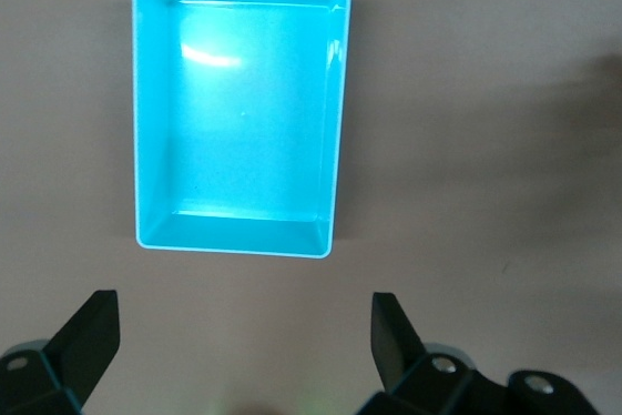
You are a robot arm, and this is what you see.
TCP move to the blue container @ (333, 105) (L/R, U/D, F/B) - 8.7 cm to the right; 9.0 cm up; 38.6 cm forward
